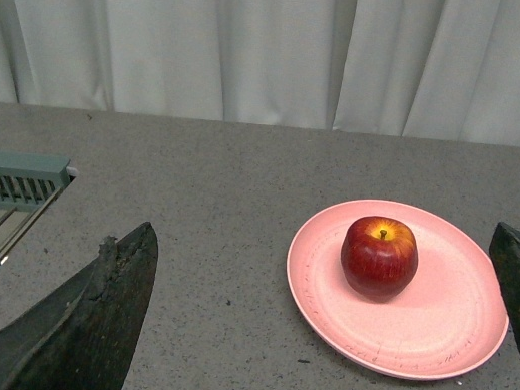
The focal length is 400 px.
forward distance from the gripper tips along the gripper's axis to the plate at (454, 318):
19 cm
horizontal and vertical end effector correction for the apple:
right: 8 cm, then down: 20 cm
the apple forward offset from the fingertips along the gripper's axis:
20 cm
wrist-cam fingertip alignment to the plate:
right: 16 cm, then down: 27 cm
